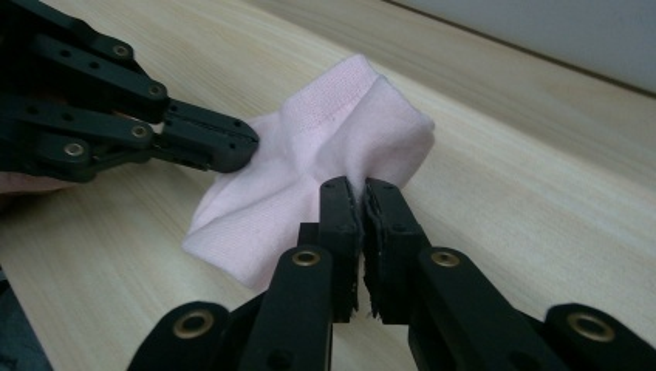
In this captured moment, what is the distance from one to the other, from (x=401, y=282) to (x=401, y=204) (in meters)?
0.019

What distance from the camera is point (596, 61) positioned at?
0.146m

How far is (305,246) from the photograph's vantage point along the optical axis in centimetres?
7.2

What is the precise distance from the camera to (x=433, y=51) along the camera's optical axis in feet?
0.593

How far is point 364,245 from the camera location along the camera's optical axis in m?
0.088

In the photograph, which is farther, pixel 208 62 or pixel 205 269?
pixel 208 62

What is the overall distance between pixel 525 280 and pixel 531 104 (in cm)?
8.2

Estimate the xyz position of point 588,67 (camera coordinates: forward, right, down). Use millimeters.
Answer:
(152, 119, -54)

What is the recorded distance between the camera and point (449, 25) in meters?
0.186

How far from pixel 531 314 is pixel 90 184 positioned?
22.5 cm

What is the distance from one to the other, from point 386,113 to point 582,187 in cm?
10.3

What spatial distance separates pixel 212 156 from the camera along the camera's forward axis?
0.475 ft

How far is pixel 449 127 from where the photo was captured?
16.0 centimetres

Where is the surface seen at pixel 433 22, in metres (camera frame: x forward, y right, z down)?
(0.190, 0.060, -0.093)

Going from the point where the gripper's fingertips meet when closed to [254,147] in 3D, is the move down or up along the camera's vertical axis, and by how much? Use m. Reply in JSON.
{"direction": "up", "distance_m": 0.023}

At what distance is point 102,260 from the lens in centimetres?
16.7

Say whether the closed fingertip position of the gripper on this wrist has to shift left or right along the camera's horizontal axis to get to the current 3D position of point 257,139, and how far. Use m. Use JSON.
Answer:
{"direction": "left", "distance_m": 0.039}

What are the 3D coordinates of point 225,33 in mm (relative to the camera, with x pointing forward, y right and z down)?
(224, -68, -102)

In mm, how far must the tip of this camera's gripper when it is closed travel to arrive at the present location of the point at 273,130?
56

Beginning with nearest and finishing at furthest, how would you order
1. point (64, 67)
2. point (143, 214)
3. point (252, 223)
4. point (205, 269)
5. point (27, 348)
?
point (252, 223), point (64, 67), point (205, 269), point (143, 214), point (27, 348)

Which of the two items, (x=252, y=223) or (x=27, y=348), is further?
(x=27, y=348)

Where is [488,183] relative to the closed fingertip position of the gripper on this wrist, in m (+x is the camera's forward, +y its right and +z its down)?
(0.032, 0.060, -0.007)

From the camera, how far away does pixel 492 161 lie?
0.148m

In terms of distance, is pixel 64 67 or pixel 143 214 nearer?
pixel 64 67

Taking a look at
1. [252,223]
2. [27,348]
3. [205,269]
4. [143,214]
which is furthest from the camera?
[27,348]

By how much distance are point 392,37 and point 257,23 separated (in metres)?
0.091

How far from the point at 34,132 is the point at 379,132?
0.379 feet
